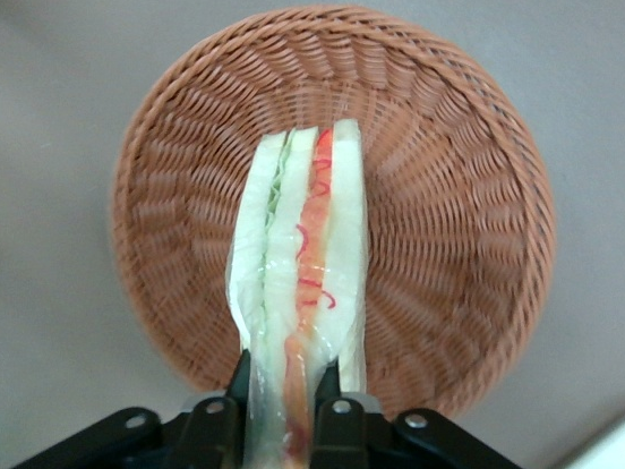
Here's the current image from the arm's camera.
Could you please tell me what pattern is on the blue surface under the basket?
The surface is plain grey, not blue.
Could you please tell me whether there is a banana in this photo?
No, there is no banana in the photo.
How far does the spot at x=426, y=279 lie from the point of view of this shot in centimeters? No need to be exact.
around 32 centimeters
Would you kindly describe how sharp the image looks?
Slightly soft and hazy.
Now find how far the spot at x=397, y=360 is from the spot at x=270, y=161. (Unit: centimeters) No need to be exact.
around 21 centimeters
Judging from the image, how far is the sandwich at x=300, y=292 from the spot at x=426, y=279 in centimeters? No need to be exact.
around 19 centimeters
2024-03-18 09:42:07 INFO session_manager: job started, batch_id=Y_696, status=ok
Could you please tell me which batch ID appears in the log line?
The batch ID in the log line is Y_696.
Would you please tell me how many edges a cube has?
A cube has twelve edges.
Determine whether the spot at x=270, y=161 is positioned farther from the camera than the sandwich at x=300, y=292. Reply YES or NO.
YES
